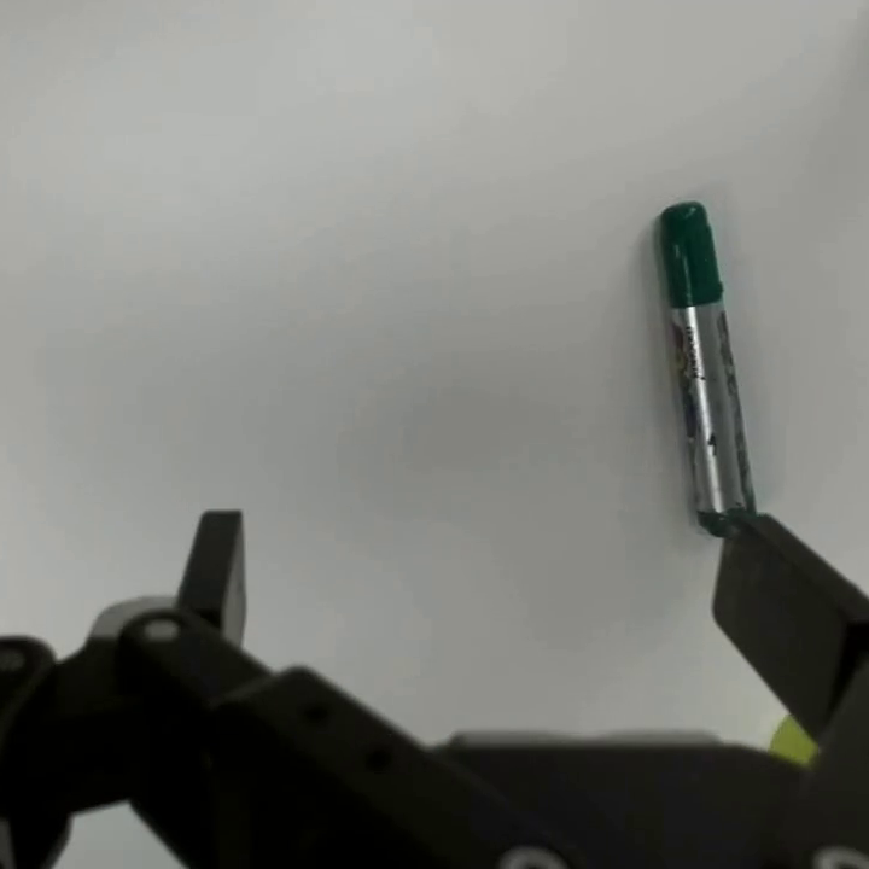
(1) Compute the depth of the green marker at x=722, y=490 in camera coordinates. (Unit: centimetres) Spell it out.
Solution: thirty-two centimetres
